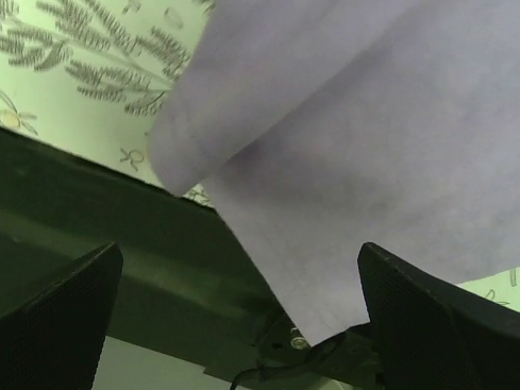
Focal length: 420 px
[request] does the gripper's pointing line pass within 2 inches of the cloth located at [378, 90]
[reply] No
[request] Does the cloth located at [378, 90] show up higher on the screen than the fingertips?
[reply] Yes.
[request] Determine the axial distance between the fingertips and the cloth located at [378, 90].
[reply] The remaining forward travel before the fingers are even with the cloth located at [378, 90] is 0.039 metres.
